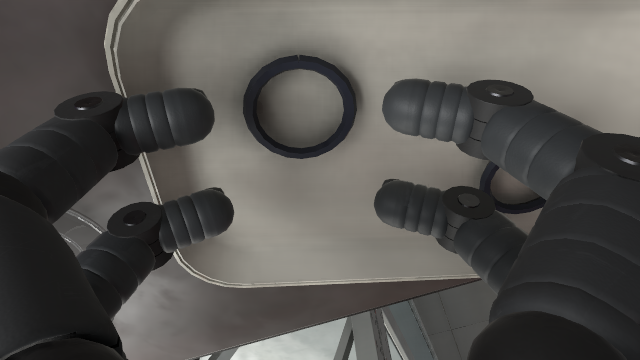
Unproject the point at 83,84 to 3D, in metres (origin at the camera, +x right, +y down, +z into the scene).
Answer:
(-0.087, -0.035, 0.140)

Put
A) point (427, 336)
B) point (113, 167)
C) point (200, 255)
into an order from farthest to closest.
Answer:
point (427, 336)
point (200, 255)
point (113, 167)

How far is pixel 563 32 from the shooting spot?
0.446 ft

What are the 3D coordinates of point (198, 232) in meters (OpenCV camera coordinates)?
(-0.039, 0.017, 0.122)

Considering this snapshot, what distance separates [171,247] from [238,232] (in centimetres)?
6.8

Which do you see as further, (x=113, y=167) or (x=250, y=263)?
(x=250, y=263)

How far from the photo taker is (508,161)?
9.0 centimetres

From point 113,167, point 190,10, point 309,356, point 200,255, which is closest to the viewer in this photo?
point 113,167

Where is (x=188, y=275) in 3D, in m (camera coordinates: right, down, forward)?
(-0.071, 0.052, 0.207)

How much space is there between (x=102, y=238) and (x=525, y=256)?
108mm

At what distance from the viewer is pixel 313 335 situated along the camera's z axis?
2.199ft

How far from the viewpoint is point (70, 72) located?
5.39 inches

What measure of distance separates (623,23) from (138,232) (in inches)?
6.98

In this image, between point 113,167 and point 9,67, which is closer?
point 113,167

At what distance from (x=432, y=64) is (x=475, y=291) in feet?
5.06

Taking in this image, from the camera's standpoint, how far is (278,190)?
173mm

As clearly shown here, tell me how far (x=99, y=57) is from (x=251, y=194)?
0.258 feet

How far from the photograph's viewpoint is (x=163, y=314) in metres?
0.23

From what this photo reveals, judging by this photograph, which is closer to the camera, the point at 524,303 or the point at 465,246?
the point at 524,303

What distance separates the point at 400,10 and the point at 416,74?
0.02 meters

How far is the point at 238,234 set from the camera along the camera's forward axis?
0.618 ft

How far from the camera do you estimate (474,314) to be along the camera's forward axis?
1.59 meters

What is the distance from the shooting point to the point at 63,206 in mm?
82
